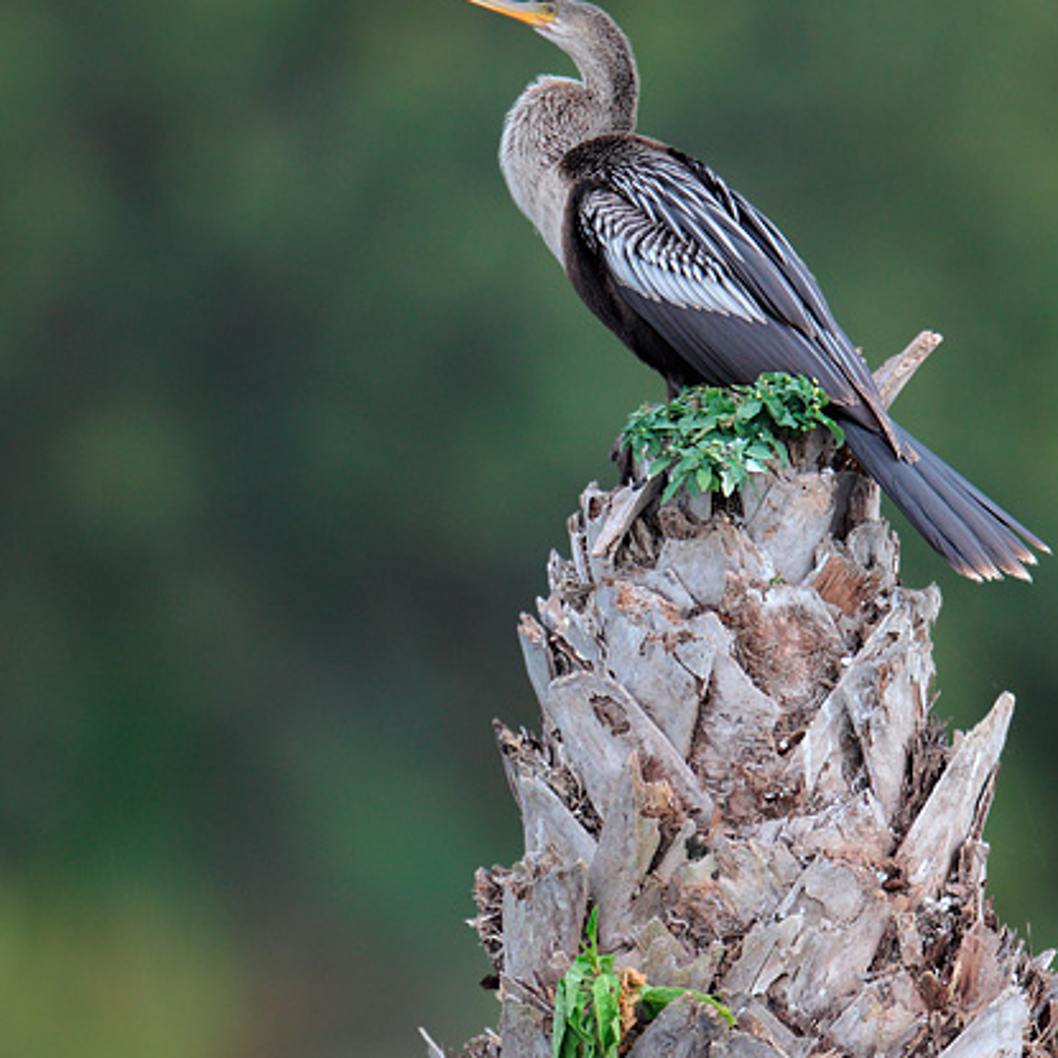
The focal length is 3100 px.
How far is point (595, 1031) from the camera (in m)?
2.180
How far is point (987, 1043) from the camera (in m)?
2.203
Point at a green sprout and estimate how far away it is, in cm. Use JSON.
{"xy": [602, 1026], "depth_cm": 217.0}
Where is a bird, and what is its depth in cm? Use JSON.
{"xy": [710, 274], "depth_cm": 261.3}
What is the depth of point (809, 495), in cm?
234.3
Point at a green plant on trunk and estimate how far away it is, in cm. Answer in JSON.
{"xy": [725, 432], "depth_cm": 235.5}
